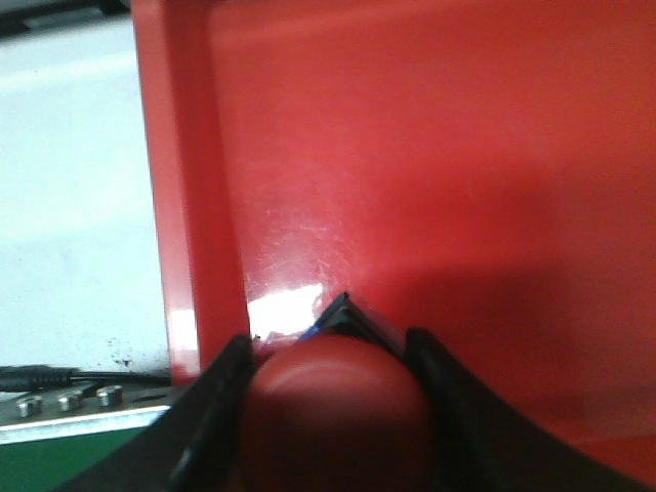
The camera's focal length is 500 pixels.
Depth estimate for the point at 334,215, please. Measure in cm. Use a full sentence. The point at 334,215 has a depth from the camera of 22.4 cm.
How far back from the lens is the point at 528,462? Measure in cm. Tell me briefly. The point at 528,462 sits 6.6 cm from the camera.
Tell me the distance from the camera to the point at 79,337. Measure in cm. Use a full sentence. By my estimate, the point at 79,337 is 22.3 cm from the camera.
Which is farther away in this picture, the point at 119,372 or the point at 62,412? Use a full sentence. Comparing how far the point at 119,372 and the point at 62,412 are from the camera, the farther is the point at 119,372.
